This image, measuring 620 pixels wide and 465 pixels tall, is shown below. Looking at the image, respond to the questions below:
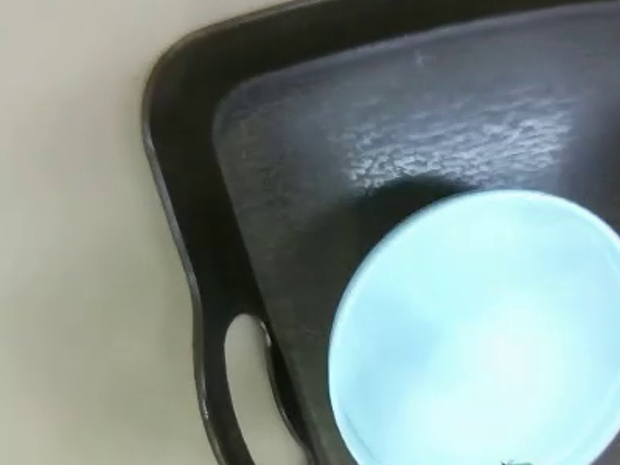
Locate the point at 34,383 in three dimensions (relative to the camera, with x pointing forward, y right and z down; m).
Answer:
(0.221, -0.122, 0.064)

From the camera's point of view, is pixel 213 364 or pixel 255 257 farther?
pixel 255 257

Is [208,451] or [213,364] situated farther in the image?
[208,451]

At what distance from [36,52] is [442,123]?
16.1 cm

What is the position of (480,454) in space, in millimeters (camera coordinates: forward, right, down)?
(193, 64, 83)

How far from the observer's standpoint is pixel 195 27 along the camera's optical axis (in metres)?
0.199

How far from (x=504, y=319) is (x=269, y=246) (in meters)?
0.093

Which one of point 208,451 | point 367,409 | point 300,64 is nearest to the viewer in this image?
point 367,409

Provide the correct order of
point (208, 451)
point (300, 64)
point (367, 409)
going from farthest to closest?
point (208, 451) → point (300, 64) → point (367, 409)

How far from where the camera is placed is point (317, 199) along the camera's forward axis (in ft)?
0.704

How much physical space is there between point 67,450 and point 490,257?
0.200 metres

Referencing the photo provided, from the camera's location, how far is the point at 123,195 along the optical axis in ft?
0.690

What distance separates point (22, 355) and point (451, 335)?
178mm

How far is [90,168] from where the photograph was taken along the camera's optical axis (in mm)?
208

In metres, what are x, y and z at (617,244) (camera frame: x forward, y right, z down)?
(0.165, 0.100, 0.002)

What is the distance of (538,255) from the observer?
183 millimetres

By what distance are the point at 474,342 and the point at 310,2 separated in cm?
13.3

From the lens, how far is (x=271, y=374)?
0.222 m

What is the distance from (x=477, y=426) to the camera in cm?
19.5

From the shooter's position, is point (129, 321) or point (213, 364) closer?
point (213, 364)

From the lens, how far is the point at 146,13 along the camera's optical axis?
0.198 m

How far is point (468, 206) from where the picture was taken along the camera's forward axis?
0.164 meters
